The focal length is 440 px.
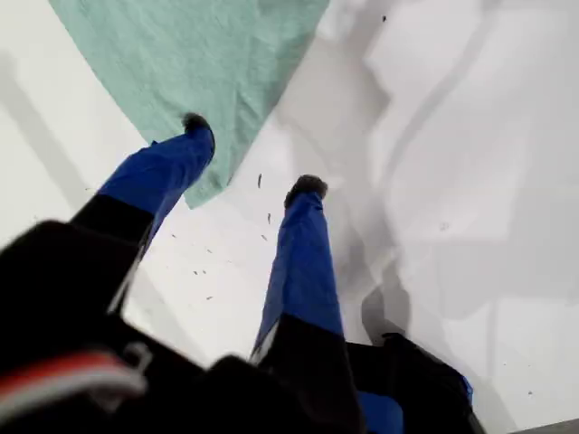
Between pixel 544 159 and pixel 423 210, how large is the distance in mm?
75

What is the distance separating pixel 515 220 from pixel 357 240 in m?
0.10

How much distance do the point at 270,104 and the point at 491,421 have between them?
0.29m

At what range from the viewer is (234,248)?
0.36 metres

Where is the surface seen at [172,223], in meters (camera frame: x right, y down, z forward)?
(-0.094, 0.005, 0.366)

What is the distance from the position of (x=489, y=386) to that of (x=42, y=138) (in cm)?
40.4

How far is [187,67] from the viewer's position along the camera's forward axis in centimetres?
31.5

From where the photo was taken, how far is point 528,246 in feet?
0.93

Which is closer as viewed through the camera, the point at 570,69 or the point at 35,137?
the point at 570,69

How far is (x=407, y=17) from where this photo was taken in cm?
26.3

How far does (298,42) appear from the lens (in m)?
0.29

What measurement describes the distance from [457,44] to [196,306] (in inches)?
11.09

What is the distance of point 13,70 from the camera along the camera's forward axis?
1.189 ft

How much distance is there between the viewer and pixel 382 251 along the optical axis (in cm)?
31.8

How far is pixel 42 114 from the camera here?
0.37 metres

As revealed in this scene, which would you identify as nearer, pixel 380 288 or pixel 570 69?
pixel 570 69

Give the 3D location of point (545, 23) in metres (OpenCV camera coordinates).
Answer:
(0.139, -0.104, 0.240)

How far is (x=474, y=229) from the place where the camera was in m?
0.29

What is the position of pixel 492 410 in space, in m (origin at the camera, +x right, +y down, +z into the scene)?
(0.153, 0.143, 0.333)

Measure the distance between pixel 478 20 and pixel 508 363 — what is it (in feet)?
0.75
